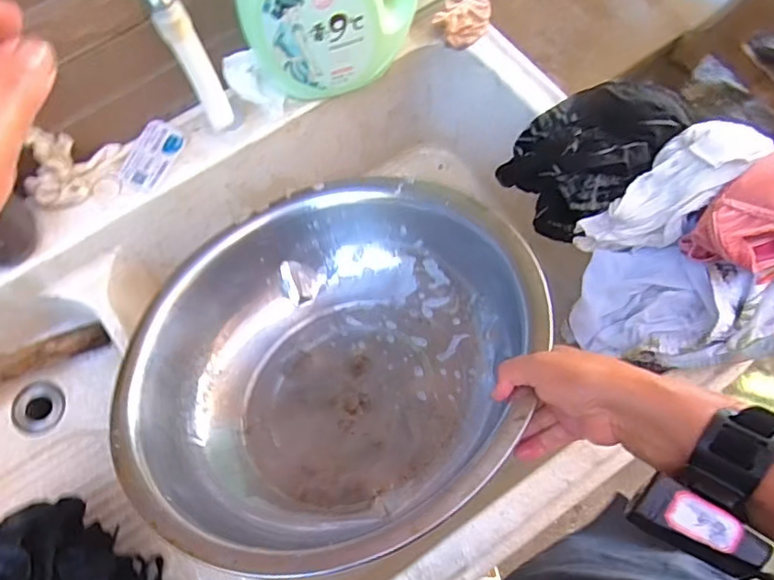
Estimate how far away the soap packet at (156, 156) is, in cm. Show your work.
Endpoints: (171, 125), (128, 187)
Physical span: about 8.8 cm
Span in the image = sqrt((171 - 128)^2 + (187 - 125)^2) = 75 px
Focal length: about 560 px
Depth = focal length * physical span / span in the image = 560 * 8.8 / 75 = 65.7 cm
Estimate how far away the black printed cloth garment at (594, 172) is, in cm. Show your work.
Endpoints: (534, 229), (676, 93)
Physical span: about 21.3 cm
Span in the image = sqrt((676 - 534)^2 + (229 - 93)^2) = 197 px
Depth = focal length * physical span / span in the image = 560 * 21.3 / 197 = 60.5 cm
